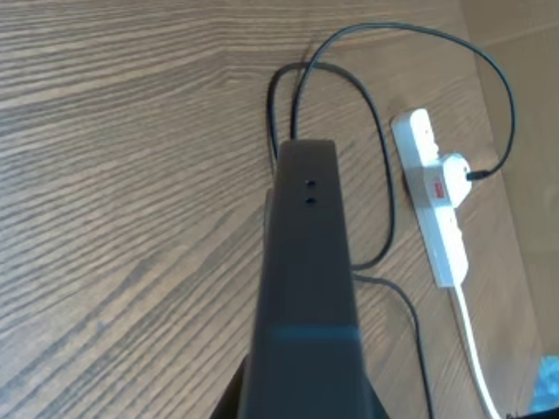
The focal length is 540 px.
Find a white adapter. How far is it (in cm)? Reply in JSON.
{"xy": [434, 172], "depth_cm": 56.6}
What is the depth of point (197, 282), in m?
0.321
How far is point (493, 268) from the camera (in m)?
0.818
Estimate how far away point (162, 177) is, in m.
0.311
